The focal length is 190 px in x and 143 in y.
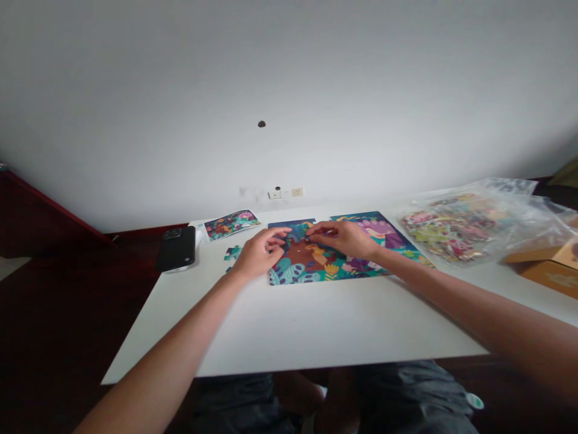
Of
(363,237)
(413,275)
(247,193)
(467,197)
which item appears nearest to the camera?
(413,275)

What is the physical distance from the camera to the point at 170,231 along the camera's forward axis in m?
0.482

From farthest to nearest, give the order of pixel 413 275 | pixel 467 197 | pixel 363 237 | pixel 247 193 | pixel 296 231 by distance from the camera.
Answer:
pixel 247 193, pixel 467 197, pixel 296 231, pixel 363 237, pixel 413 275

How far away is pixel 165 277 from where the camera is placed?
15.81 inches

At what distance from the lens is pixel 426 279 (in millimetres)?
293

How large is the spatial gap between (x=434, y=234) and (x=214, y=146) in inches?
53.88

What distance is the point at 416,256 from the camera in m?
0.395

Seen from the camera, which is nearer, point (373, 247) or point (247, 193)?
point (373, 247)

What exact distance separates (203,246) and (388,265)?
16.65 inches

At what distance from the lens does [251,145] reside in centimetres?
119.2

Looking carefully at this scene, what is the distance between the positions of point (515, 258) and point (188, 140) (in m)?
1.655

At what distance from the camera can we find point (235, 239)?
0.489 metres

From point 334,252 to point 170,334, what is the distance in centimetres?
33.7

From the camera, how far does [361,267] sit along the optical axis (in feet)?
1.249

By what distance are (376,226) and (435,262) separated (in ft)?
0.475

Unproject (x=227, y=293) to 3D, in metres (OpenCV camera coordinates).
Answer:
(-0.102, 0.167, 0.301)

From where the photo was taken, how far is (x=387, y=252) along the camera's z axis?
32.8cm

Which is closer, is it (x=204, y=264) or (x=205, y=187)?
(x=204, y=264)

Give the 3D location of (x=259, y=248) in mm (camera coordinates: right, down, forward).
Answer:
(-57, 77, 348)

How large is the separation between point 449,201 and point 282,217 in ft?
3.892

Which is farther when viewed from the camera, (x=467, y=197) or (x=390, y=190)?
(x=390, y=190)

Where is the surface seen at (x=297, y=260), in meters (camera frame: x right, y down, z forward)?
(0.016, 0.123, 0.409)

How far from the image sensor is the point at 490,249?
36.1 centimetres
